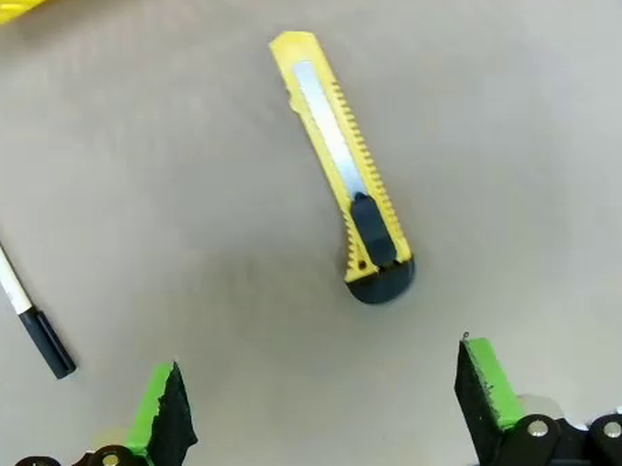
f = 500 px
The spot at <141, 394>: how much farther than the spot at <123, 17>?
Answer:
5.9cm
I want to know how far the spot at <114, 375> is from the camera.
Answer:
29.1cm
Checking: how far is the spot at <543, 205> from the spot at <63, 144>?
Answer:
26.9cm
